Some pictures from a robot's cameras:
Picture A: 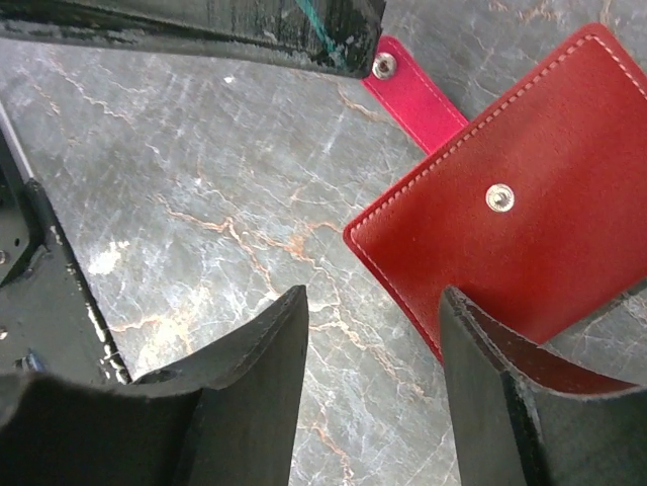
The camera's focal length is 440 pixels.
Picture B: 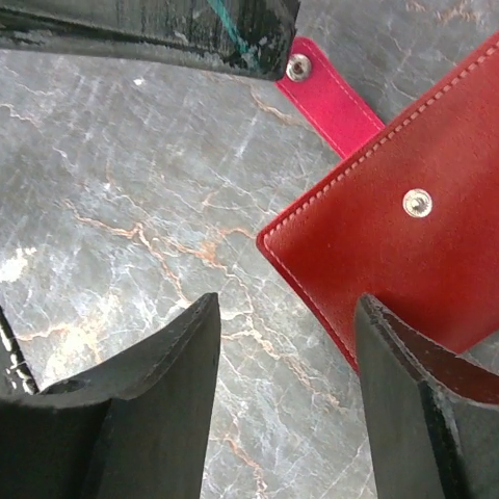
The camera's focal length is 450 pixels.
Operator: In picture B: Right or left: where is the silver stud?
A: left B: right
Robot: B: right
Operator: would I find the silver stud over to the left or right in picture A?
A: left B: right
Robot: B: right
